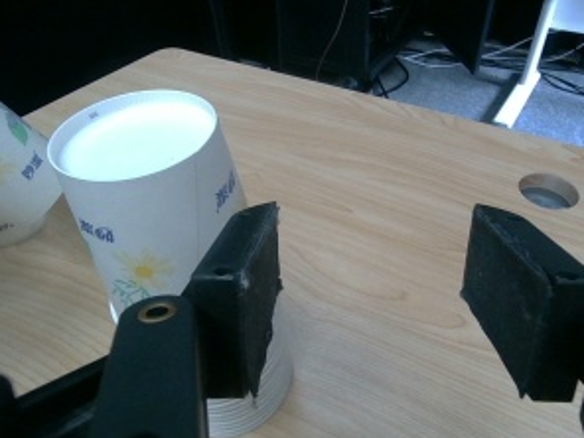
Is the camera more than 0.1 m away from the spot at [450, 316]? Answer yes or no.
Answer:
yes
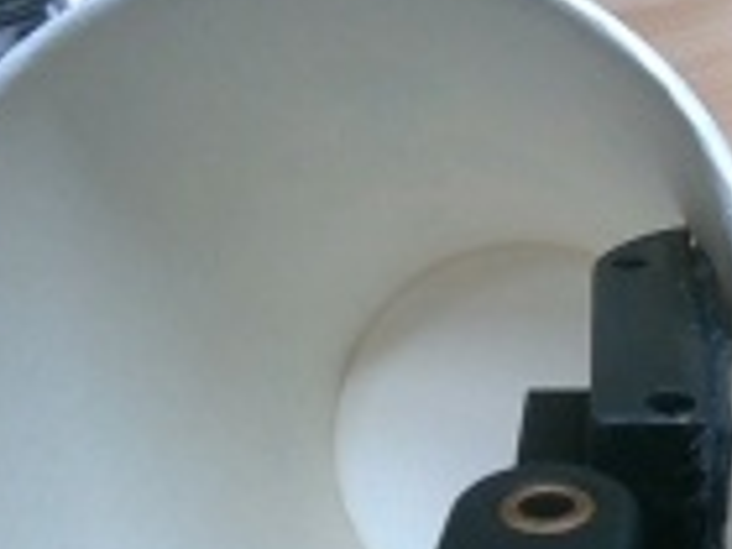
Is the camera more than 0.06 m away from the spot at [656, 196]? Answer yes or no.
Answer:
yes
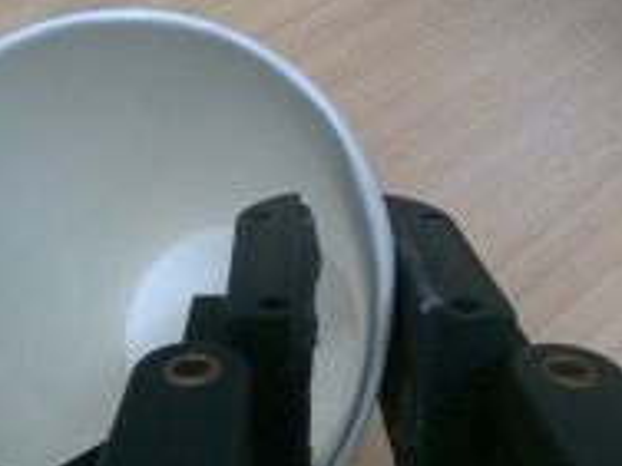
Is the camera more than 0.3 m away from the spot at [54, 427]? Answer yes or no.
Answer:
no
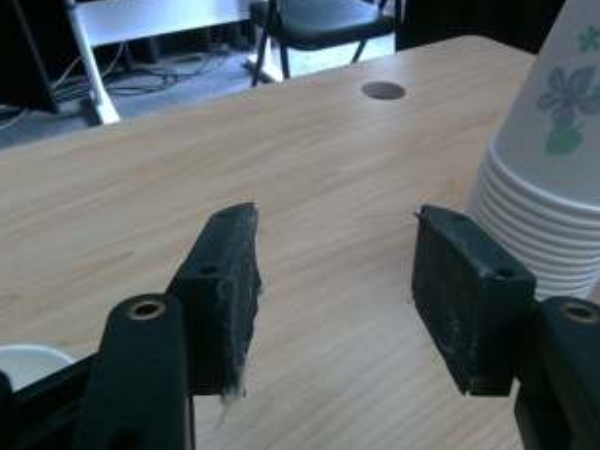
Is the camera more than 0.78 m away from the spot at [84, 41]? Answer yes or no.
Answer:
yes
